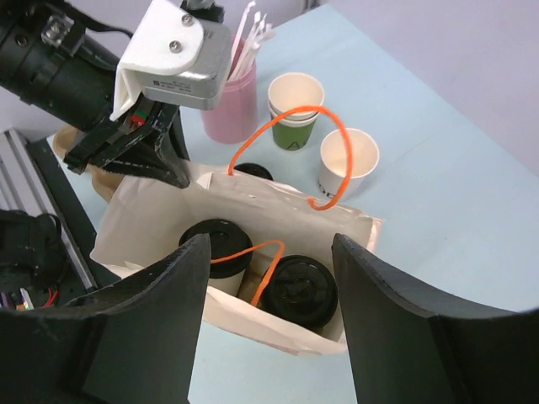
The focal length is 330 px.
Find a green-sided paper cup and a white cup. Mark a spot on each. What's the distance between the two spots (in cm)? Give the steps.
Green-sided paper cup: at (290, 134), depth ≈ 55.1 cm
White cup: at (365, 151), depth ≈ 51.1 cm
Gap in the image plane ≈ 12.0 cm
Depth gap = 55.1 - 51.1 = 4.0 cm
Distance = √(gap in the image plane² + depth gap²) = √(12.0² + 4.0²) = 12.6 cm
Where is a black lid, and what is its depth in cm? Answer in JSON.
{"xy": [229, 240], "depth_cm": 40.1}
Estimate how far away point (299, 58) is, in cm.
72.1
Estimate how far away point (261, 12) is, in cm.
76.0
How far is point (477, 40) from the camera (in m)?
0.559
